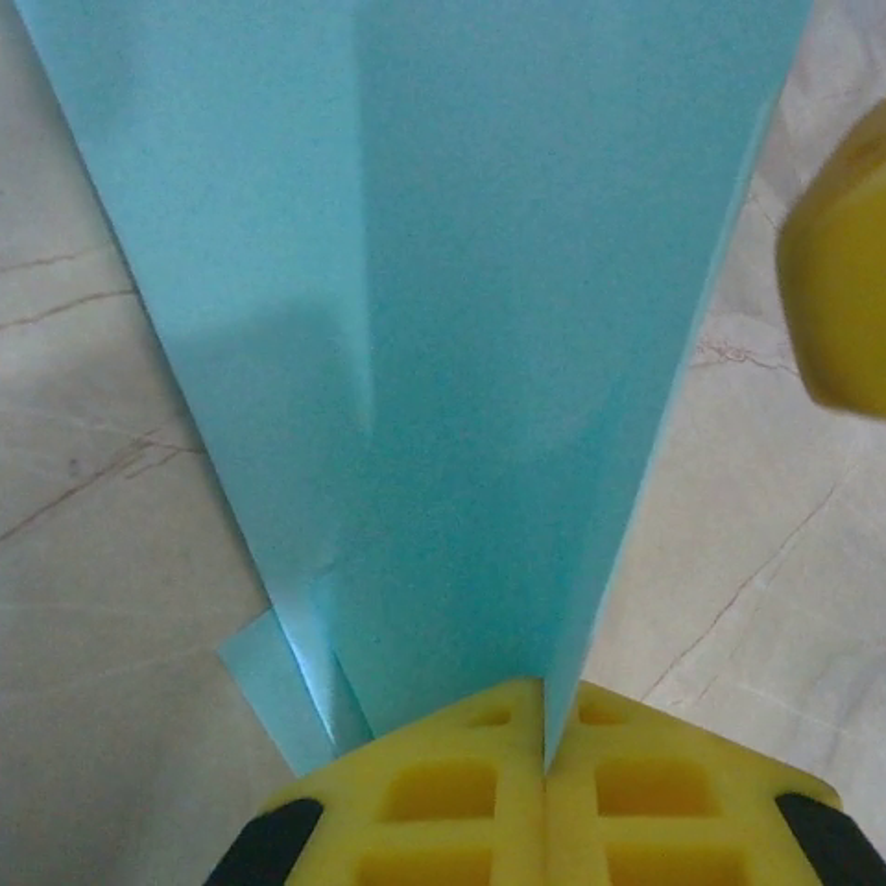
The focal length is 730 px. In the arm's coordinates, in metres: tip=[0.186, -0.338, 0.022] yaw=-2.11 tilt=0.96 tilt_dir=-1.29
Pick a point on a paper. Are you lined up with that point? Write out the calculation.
Paper: pixel (510, 333)
Where the gripper would land, going straight down: (504, 712)
Offset right in the picture: about -0.007 m
Offset up in the picture: about 0.051 m
Picture right, in the arm's axes = (cos(yaw), sin(yaw)) = (cos(-2.11), sin(-2.11)) = (-0.513, -0.858)
Picture up, in the arm's axes = (-sin(yaw), cos(yaw)) = (0.858, -0.513)
Move = offset right * picture right + offset up * picture up = -0.007 * (-0.513, -0.858) + 0.051 * (0.858, -0.513) = (0.047, -0.020) m
Target = tip + move = (0.186, -0.338) + (0.047, -0.020) = (0.233, -0.358) m
Distance to move = sqrt(0.047^2 + (-0.020)^2) = 0.051 m
Lined up (within 0.02 m)? 0.051 >= 0.02, so no
